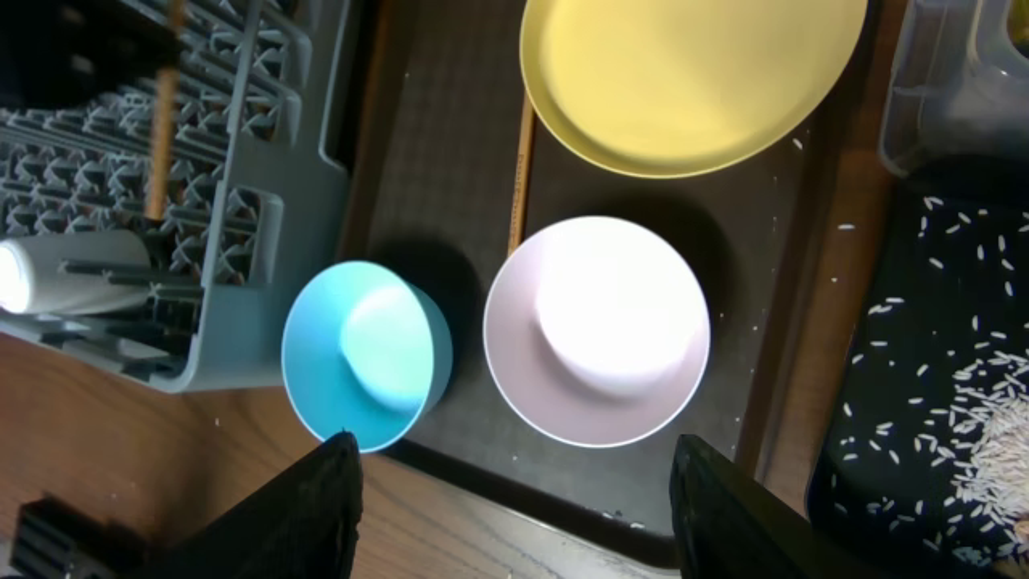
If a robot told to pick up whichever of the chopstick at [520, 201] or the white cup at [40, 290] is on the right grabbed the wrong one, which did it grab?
the white cup
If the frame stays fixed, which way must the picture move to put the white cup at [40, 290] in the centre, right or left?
right
